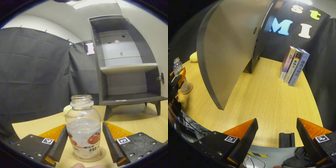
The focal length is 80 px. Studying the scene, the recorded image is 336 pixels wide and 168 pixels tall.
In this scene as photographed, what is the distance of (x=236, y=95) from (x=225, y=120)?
0.14 m

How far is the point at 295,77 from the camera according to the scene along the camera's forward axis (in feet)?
1.32

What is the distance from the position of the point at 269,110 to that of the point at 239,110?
0.407 feet

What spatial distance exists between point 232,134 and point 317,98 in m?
0.92

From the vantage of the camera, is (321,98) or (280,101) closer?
(280,101)

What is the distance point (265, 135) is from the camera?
0.23m

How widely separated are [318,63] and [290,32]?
20.82 inches

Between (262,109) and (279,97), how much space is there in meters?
0.12

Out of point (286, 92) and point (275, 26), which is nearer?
point (286, 92)

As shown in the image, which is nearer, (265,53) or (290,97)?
(290,97)

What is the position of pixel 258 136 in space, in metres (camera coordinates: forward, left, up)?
(0.230, -0.004, -0.213)

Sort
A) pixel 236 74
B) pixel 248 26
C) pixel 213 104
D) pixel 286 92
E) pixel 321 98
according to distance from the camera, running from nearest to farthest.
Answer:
pixel 248 26
pixel 236 74
pixel 213 104
pixel 286 92
pixel 321 98

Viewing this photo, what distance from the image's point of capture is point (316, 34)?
56.3 cm

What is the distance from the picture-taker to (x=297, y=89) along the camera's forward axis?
42.6cm

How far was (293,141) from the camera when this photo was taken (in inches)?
7.18

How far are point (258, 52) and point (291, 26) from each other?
68.4 cm

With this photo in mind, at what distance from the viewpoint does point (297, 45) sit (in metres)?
0.72

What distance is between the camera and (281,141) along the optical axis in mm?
195

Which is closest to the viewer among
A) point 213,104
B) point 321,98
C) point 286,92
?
point 213,104

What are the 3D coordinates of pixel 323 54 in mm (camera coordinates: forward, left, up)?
(550, -742, 395)

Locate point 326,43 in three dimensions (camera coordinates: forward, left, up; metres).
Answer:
(0.492, -0.776, 0.547)

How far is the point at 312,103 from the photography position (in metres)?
0.34

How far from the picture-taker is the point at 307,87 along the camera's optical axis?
0.45m
